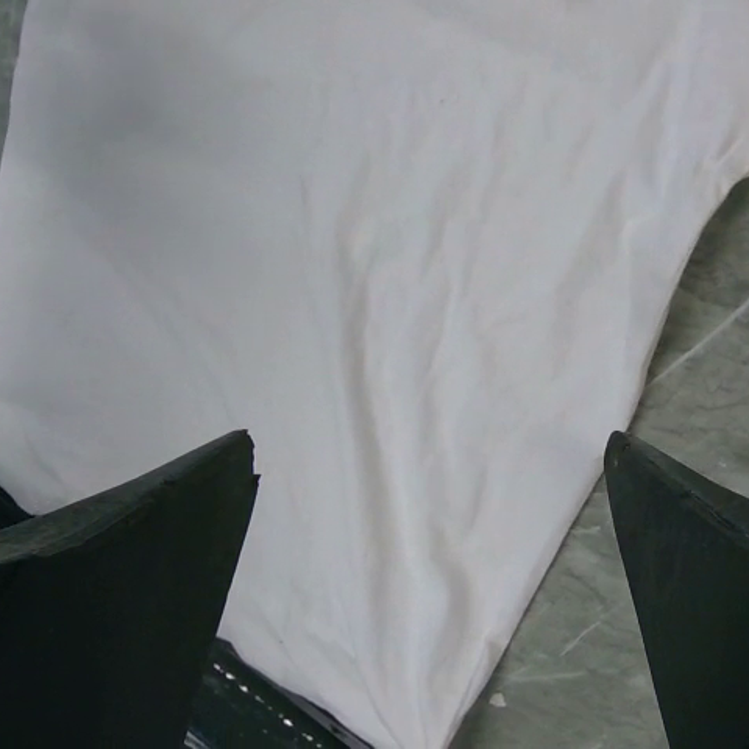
Based on this wrist cam shot, is the white cloth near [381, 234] left of where the TCP is now?
=> yes
How far ahead of the fingertips, along the approach axis, is the white cloth? [inches]
=> Along where the gripper points, the separation between its tips and the white cloth is 7.2 in.
